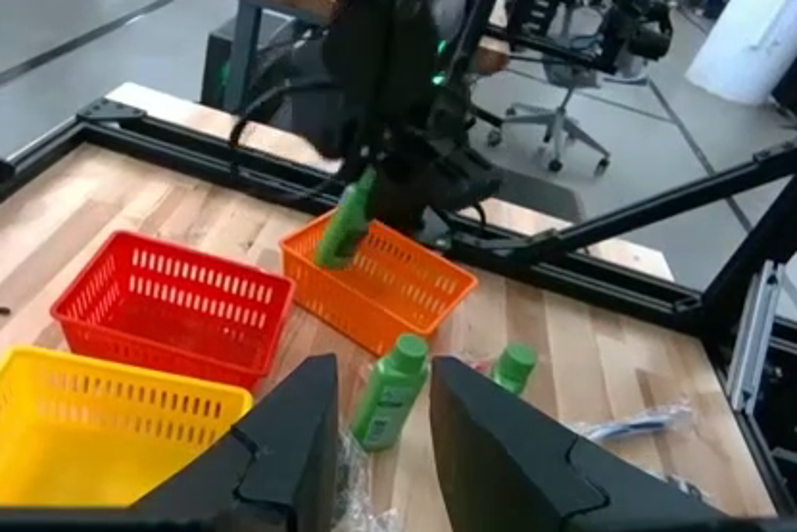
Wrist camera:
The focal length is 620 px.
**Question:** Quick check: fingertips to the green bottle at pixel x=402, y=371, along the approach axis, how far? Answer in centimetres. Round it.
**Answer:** 27 centimetres.

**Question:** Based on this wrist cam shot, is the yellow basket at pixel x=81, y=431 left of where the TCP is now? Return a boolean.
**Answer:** true

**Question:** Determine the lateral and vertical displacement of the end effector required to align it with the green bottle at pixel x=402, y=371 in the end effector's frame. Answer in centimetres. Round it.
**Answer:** Move 4 centimetres right and 14 centimetres down.

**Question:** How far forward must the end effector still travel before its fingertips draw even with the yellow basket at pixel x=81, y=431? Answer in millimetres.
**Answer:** That'd be 251 millimetres.

